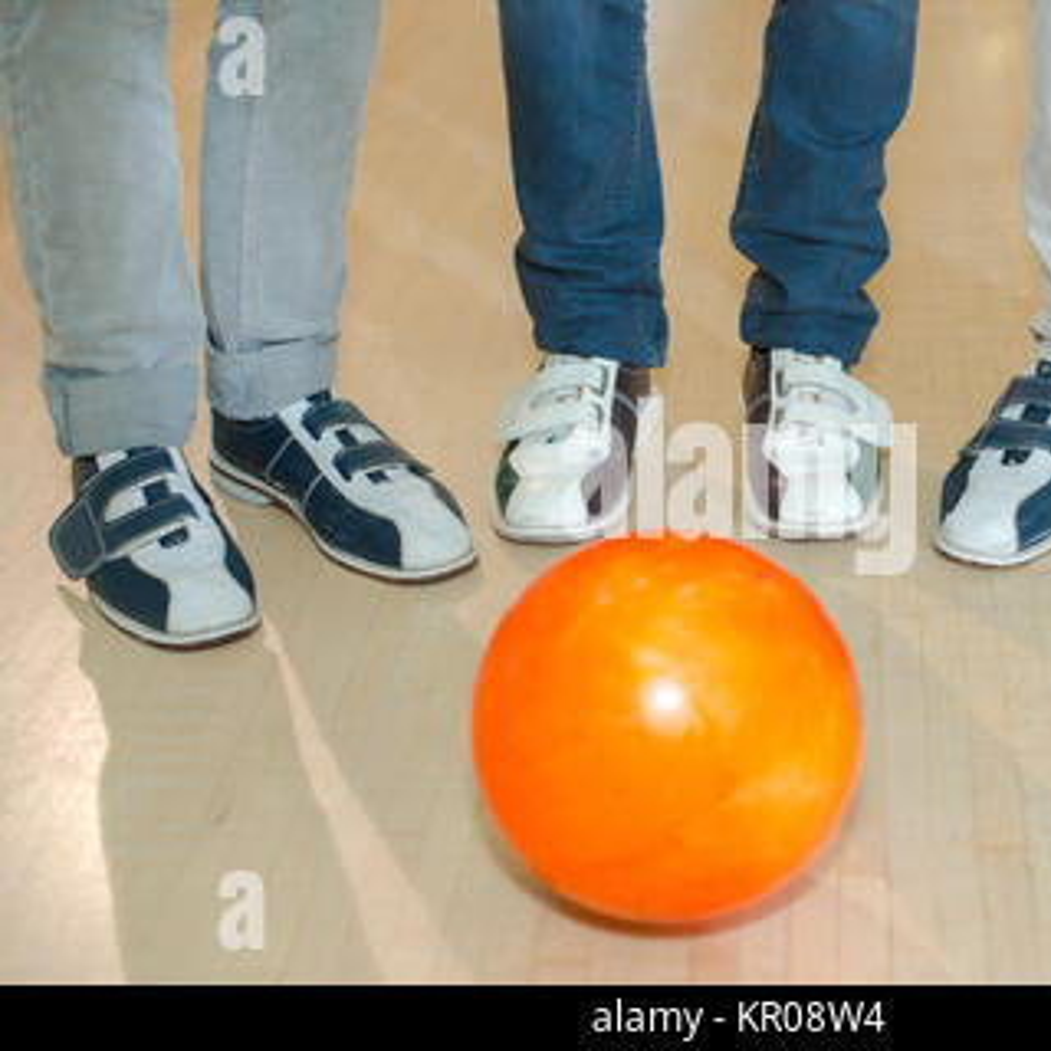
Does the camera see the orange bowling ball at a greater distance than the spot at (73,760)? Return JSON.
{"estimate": false}
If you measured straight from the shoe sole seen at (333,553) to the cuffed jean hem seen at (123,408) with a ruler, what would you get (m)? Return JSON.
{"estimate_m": 0.18}
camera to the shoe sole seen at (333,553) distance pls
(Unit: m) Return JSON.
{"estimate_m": 1.65}
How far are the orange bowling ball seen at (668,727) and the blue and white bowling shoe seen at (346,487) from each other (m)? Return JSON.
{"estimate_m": 0.48}
